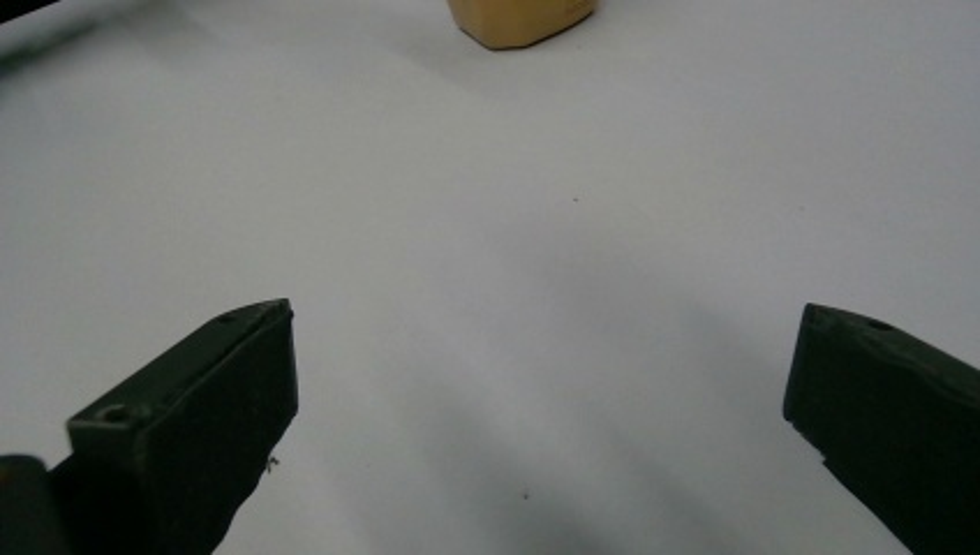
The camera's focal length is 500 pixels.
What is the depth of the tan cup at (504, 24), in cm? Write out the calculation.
Real size ≈ 6.2 cm
Opposite edges: (458, 24), (574, 24)
Size in the image = 574 - 458 = 116 px
Distance from the camera = focal length · real size / size in the image = 500 · 6.2 / 116 = 26.7 cm
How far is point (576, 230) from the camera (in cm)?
18.3
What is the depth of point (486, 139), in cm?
22.6
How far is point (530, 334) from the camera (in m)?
0.160
